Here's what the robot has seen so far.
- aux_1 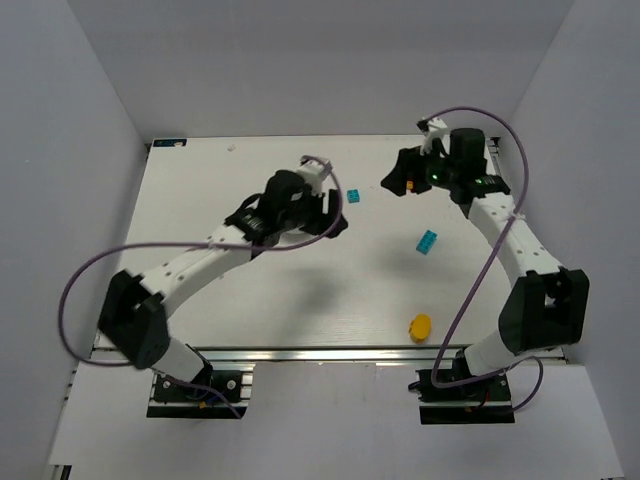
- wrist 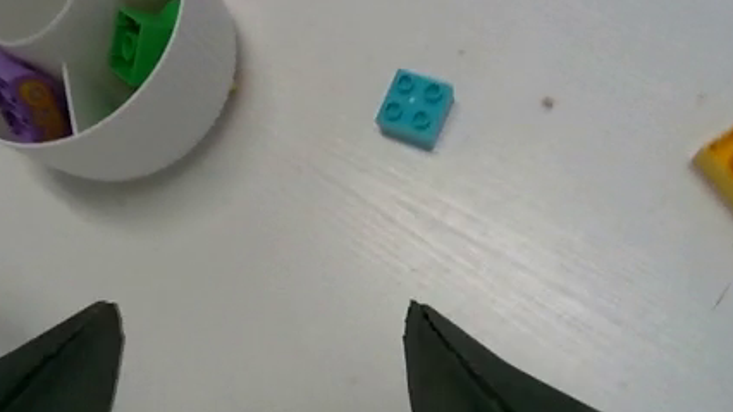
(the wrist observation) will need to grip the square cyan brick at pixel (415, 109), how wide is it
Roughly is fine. Roughly 4 cm.
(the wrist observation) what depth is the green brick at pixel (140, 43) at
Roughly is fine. Roughly 32 cm.
